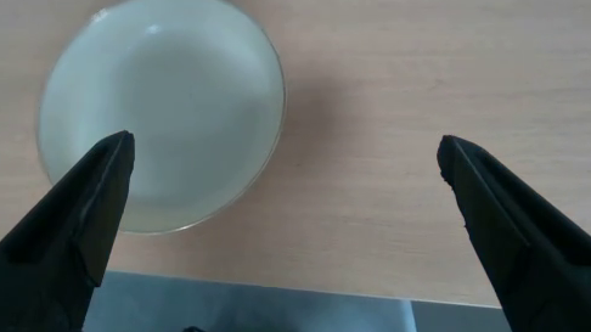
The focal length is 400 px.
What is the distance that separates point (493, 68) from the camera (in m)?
0.223

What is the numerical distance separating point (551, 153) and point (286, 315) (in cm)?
15.3

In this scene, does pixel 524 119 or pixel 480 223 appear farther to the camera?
pixel 524 119

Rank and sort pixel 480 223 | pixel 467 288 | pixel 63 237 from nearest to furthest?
1. pixel 63 237
2. pixel 480 223
3. pixel 467 288

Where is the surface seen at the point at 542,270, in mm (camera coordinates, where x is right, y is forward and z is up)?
(48, 82, -20)

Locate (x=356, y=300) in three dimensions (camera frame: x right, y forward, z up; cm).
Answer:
(2.9, 19.6, -6.5)

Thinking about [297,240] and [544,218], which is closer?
[544,218]

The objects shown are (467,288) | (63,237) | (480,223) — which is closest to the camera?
(63,237)

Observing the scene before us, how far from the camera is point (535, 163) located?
207 mm

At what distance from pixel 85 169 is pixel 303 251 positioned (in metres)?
0.126

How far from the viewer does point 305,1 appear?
242 mm

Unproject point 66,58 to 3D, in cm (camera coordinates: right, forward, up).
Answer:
(-13.9, 22.9, 6.5)

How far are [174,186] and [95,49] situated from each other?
106 mm

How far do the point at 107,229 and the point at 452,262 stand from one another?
0.521 ft

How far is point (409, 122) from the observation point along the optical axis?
216mm

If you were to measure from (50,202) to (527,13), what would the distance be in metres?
0.254

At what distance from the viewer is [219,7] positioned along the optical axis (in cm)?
23.5

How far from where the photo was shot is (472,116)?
0.706ft

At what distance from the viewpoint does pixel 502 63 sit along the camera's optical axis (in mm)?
223

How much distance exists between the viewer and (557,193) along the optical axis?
202mm

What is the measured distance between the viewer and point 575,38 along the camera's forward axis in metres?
0.225

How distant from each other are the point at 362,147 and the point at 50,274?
16.7 centimetres
